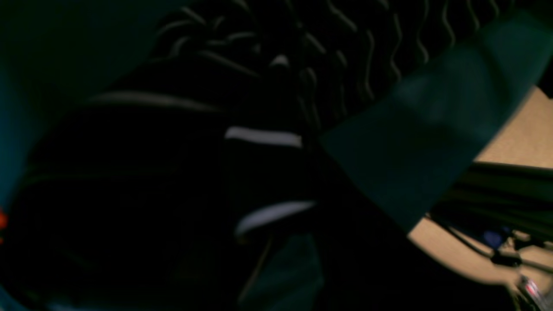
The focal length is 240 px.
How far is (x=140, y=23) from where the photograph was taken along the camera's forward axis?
18.2 cm

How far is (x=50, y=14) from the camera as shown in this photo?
0.17 meters

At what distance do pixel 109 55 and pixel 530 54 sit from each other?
0.38 meters

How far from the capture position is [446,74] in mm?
205

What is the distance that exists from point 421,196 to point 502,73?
0.472ft

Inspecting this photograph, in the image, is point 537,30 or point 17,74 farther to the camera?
point 537,30

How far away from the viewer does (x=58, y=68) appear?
17.9cm

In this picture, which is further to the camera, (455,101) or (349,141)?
(455,101)

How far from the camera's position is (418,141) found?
214mm

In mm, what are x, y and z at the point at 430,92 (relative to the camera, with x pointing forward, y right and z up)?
(205, 131, 57)

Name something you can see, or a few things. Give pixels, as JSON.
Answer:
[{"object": "t-shirt", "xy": [259, 138]}]

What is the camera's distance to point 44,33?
175 millimetres

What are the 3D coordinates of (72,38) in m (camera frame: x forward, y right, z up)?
(0.177, -0.161, 0.092)

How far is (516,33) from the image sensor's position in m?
0.22

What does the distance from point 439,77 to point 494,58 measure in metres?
0.08

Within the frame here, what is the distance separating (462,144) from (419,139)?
0.04 meters

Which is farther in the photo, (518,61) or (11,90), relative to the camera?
(518,61)

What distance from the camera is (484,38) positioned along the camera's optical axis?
0.712 feet
